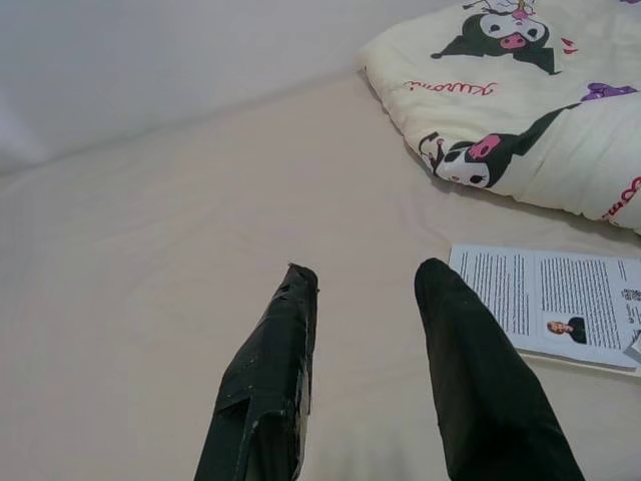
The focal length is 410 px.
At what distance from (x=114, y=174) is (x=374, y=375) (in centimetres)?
68.5

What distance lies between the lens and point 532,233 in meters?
0.481

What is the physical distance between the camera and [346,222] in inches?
22.43

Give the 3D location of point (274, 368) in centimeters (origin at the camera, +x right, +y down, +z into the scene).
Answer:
(-0.8, 2.1, 6.7)

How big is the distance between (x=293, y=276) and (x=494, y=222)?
1.520 ft

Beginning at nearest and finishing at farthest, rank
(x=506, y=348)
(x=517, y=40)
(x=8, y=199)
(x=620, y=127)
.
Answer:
(x=506, y=348) < (x=620, y=127) < (x=517, y=40) < (x=8, y=199)

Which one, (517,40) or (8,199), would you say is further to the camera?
(8,199)

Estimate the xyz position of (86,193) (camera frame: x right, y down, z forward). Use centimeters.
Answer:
(-47.2, -9.3, 80.3)

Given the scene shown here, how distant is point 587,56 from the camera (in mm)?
634

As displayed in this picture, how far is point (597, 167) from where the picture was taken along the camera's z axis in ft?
1.378

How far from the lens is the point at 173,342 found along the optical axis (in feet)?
1.617

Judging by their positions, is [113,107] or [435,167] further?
[113,107]

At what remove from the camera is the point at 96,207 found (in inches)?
30.33

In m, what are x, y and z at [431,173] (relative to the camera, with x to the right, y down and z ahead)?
(0.157, -0.098, 0.597)

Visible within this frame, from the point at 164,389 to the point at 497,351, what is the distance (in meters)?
0.459

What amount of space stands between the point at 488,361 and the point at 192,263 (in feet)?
1.829

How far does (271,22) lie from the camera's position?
80.4 centimetres

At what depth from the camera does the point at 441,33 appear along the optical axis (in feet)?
2.424

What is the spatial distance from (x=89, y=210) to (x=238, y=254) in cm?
38.7

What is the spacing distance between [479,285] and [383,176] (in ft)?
0.805

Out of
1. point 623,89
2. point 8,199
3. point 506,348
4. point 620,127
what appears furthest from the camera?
point 8,199

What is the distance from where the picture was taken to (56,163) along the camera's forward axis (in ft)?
2.966
